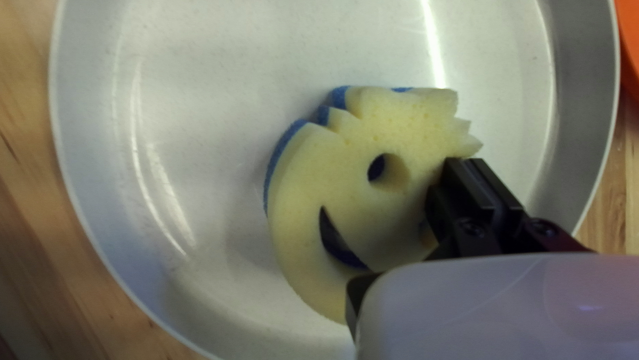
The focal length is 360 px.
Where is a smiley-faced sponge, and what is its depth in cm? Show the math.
Position in the image: (313, 180)
Opposite edges: (278, 261), (457, 106)
Size in pixels = √((457 − 278)² + (261 − 106)²) = 237 px
True size ≈ 9.4 cm
Distance from the camera = focal length × true size / size in pixels = 360 × 9.4 / 237 = 14.3 cm
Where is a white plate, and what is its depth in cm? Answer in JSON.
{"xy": [200, 134], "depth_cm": 15.7}
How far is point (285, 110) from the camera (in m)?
0.163
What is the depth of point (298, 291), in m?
0.149
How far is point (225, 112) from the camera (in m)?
0.158
